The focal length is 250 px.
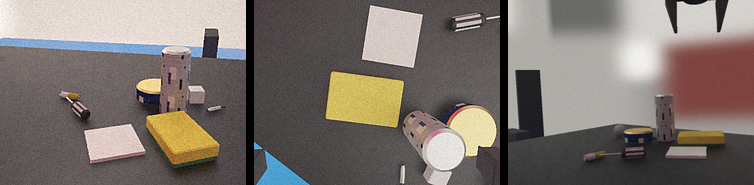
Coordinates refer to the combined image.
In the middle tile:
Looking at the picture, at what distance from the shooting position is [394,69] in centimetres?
41.1

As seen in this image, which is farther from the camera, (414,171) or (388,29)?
(414,171)

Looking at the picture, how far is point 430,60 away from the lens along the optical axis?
415 mm

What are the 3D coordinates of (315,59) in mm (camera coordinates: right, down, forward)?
(-101, -54, 399)

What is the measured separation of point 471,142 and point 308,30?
1.041ft

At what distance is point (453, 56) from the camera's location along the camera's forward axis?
0.417m

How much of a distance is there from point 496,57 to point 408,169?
241 millimetres

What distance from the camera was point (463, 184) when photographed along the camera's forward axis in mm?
440

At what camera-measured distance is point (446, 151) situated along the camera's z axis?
290mm

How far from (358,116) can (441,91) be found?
149 mm

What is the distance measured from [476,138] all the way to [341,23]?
0.285 metres

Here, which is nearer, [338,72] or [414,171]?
[338,72]

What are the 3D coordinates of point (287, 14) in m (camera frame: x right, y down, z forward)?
(-0.143, -0.125, 0.389)

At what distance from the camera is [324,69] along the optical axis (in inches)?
15.81

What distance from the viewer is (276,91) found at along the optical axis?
399 millimetres

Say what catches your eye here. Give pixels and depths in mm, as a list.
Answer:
- screwdriver (470, 21): 393 mm
- plug (402, 174): 420 mm
- tile (392, 36): 400 mm
- sponge (364, 99): 384 mm
- cube (436, 177): 402 mm
- can (434, 141): 288 mm

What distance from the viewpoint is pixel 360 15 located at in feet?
1.308

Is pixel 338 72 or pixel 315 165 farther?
pixel 315 165
